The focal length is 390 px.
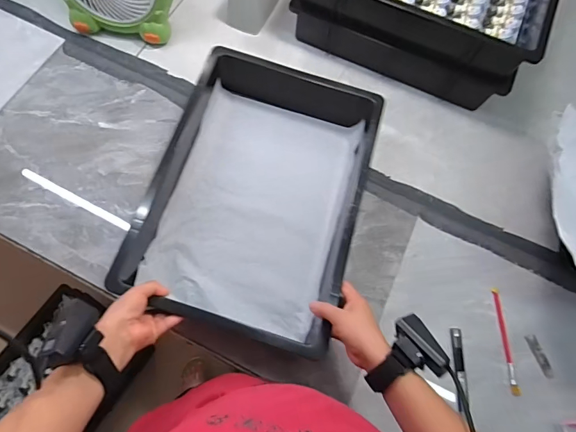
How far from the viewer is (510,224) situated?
2.368 feet

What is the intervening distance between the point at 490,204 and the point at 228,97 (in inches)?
20.54

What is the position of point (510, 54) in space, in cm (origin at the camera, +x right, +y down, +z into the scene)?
(36.3, -26.4, 67.4)

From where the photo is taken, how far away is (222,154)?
697 mm

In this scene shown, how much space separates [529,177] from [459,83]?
214 millimetres

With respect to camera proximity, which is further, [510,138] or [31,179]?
[510,138]

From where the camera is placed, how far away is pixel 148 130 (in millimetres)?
738

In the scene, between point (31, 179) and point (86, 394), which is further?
point (31, 179)

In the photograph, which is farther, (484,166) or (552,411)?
(484,166)

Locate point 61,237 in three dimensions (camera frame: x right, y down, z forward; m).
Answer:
(-0.398, 0.038, 0.649)

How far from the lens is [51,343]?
36.0 centimetres

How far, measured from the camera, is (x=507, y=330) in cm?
66.5

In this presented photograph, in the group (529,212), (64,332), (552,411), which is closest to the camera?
(64,332)

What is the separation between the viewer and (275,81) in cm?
70.6

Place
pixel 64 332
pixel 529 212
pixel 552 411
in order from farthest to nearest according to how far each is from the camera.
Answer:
pixel 529 212
pixel 552 411
pixel 64 332

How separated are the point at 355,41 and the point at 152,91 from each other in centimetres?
41.7

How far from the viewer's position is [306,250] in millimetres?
665

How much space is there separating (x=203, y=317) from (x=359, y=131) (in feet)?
1.421

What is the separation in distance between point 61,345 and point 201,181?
37.0 centimetres

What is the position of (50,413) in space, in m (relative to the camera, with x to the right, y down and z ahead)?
(-0.227, 0.189, 0.353)

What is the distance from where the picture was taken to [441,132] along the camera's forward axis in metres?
0.801

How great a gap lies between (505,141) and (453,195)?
0.147 metres

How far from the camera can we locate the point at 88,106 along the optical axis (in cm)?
74.0
